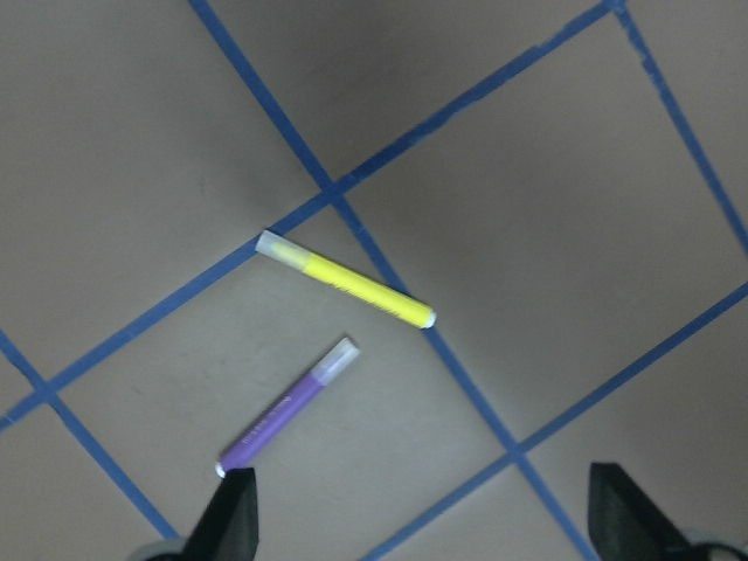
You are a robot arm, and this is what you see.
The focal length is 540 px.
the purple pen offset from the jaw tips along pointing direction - 21 cm.
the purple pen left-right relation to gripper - Left.
